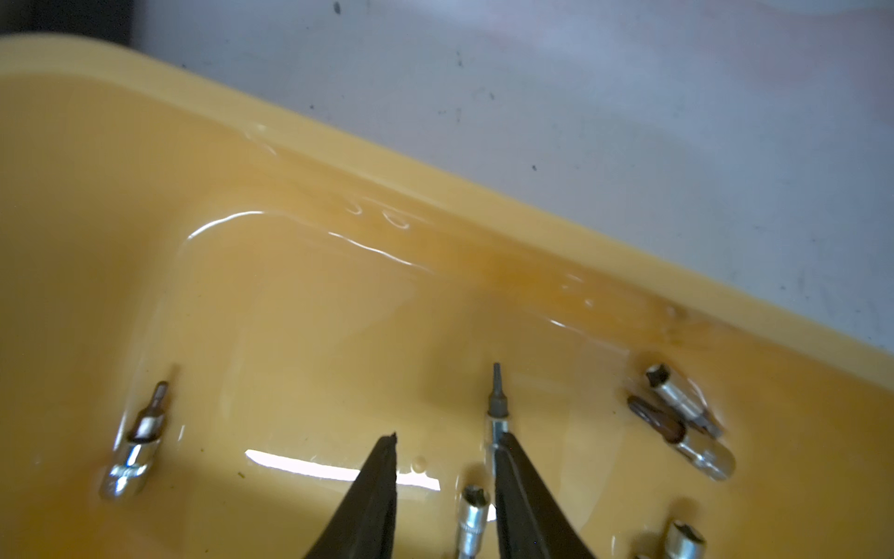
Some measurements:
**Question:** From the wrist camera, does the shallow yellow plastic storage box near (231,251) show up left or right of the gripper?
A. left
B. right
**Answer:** A

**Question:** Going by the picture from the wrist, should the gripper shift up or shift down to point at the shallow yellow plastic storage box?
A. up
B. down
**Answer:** A

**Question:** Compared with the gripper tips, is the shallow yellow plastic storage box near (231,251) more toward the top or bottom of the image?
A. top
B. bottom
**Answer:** A

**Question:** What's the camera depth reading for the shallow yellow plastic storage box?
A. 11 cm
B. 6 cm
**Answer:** A

